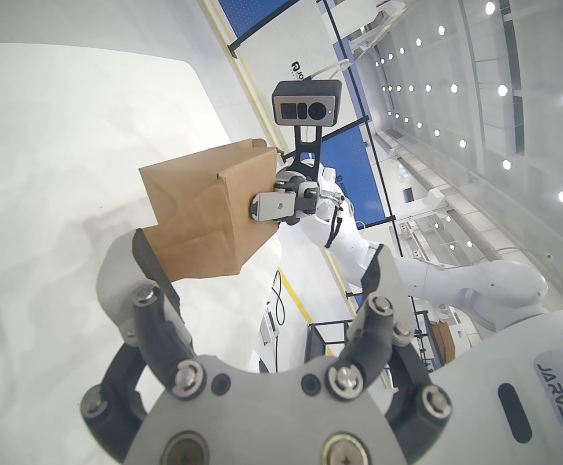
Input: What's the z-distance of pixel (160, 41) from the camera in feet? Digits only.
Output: 4.5
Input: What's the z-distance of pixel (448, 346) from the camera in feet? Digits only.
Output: 4.7
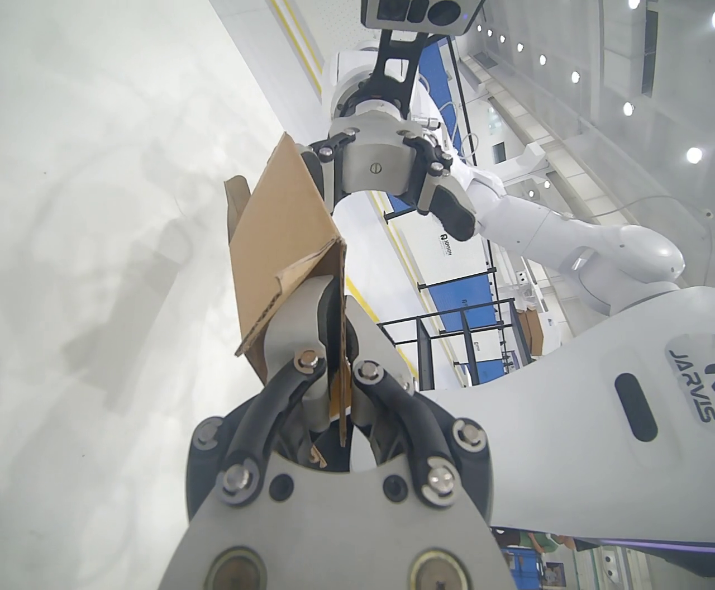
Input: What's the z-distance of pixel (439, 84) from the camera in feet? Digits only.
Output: 7.2
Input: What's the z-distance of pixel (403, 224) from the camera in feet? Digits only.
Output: 11.6
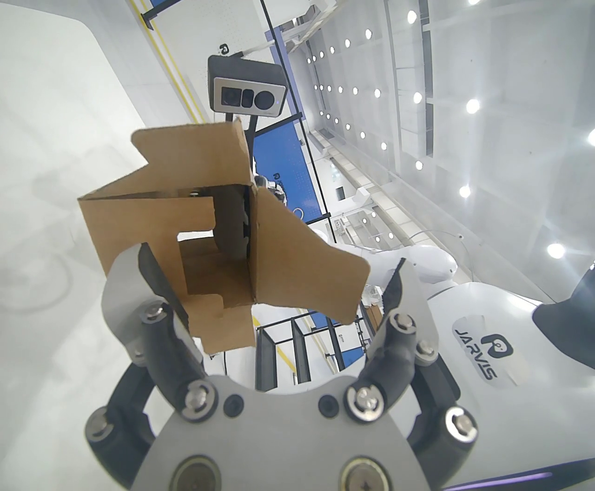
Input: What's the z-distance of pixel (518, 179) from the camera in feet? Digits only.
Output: 9.6
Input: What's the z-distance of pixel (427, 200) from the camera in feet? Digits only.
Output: 14.8
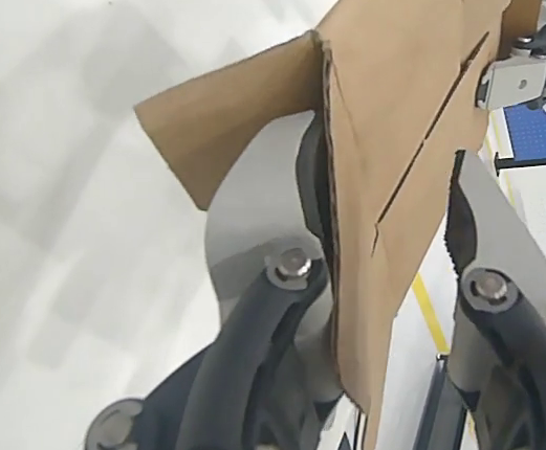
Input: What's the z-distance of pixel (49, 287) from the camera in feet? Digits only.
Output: 0.8
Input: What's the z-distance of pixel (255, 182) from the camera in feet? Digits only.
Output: 0.4
